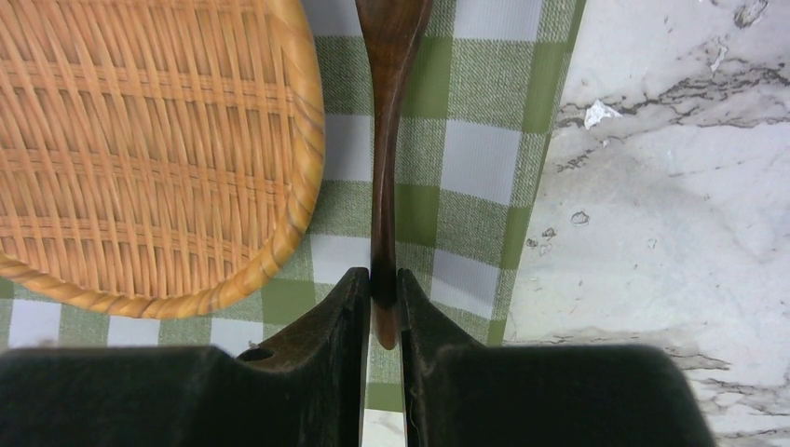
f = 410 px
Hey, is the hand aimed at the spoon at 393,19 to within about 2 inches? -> Nope
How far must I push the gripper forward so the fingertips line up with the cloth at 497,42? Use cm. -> 3.0 centimetres
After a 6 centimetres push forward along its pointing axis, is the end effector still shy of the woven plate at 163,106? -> Nope
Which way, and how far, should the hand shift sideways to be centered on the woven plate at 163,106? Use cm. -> Left 7.1 centimetres
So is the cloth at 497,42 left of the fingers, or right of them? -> Right
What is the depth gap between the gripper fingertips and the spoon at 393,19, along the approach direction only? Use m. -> 0.034 metres
